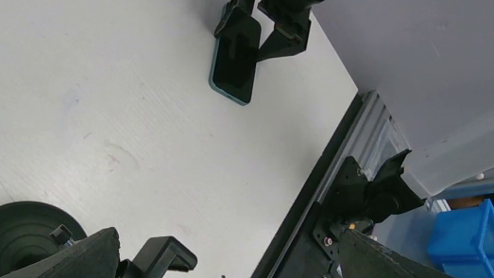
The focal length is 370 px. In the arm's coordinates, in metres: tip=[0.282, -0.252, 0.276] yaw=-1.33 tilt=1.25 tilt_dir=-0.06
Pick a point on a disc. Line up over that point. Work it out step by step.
Disc: pixel (8, 239)
Where the gripper would land: (47, 265)
Offset right in the image ~ -0.037 m
Offset up in the image ~ 0.019 m
Image right, in the arm's axes = (cos(yaw), sin(yaw)) = (cos(-1.33), sin(-1.33)) = (0.238, -0.971)
Image up, in the arm's axes = (-sin(yaw), cos(yaw)) = (0.971, 0.238)
Move = offset right * image right + offset up * image up = -0.037 * (0.238, -0.971) + 0.019 * (0.971, 0.238) = (0.010, 0.040) m
Target = tip + move = (0.282, -0.252) + (0.010, 0.040) = (0.292, -0.212) m
Length of the move = sqrt(0.010**2 + 0.040**2) = 0.041 m
Lined up before the move (within 0.02 m)? 0.041 >= 0.02, so no
